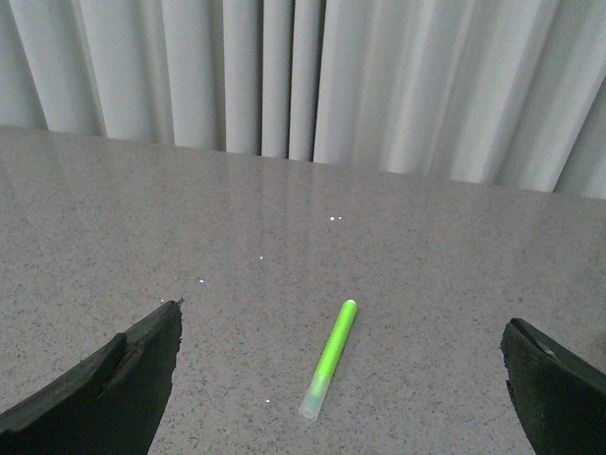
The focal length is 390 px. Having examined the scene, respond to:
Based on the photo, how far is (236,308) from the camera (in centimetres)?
40.0

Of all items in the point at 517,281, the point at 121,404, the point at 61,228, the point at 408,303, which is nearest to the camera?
the point at 121,404

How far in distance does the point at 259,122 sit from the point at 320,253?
34.8 centimetres

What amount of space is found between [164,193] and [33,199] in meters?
0.182

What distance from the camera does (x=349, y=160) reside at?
74.1cm

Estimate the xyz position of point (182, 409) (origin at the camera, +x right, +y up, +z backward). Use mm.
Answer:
(-94, -142, -301)

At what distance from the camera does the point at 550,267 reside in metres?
0.478

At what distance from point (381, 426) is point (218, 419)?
0.411 ft

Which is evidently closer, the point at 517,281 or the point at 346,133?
the point at 517,281

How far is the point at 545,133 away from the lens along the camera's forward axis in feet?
2.159

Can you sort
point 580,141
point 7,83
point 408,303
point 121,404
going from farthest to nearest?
point 7,83, point 580,141, point 408,303, point 121,404

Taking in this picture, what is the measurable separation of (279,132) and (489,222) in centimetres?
38.6

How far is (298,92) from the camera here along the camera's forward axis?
0.671 m

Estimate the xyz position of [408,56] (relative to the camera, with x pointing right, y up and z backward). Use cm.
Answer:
(16.8, 27.3, -62.7)

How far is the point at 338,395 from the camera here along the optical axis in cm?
31.8

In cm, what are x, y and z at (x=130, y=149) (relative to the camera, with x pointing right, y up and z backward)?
(-32.8, 14.7, -74.6)

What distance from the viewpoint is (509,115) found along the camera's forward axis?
2.110 feet

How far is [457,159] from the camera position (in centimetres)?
71.3

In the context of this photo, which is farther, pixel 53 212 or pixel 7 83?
pixel 7 83

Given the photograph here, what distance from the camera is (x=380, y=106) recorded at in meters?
0.683

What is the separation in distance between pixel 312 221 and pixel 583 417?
0.482 metres

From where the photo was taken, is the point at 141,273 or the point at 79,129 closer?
the point at 141,273

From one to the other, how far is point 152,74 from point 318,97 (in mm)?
313
